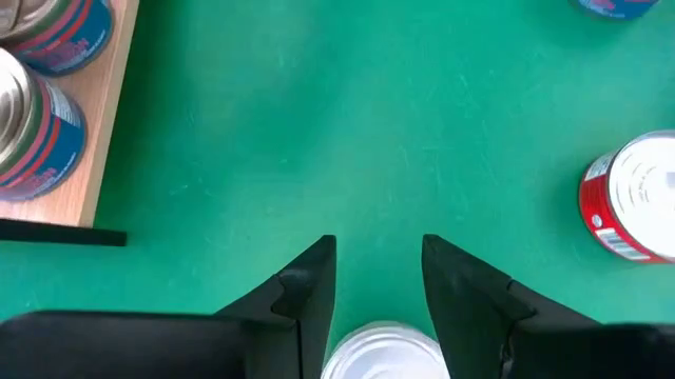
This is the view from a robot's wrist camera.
1. How far into the scene is the spot at (340, 331), counting from the camera?
roughly 23.0 cm
2. Along the viewing direction, how far away is the spot at (373, 31)?
roughly 27.9 cm
3. Depth reading at the spot at (413, 213)?
roughly 24.7 cm
4. The spot at (542, 95): less than 60 cm from camera?
yep
5. The spot at (342, 165): less than 51 cm from camera?
yep
6. 52 cm — is the spot at (411, 260) closer than that to the camera?
yep
7. What depth would a depth sensor at the camera report for the spot at (432, 82)?
roughly 26.9 cm
8. Kindly provide the distance between the spot at (411, 260) and the spot at (342, 165).
roughly 8.5 cm
